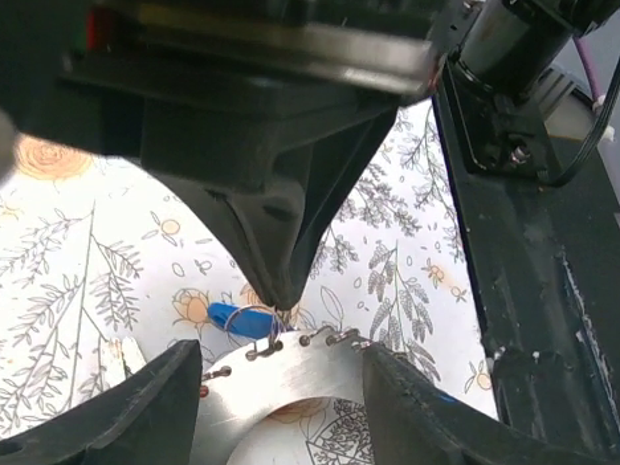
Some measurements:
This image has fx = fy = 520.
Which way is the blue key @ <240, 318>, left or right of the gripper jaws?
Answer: left
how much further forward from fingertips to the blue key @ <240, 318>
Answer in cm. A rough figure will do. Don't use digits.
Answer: six centimetres
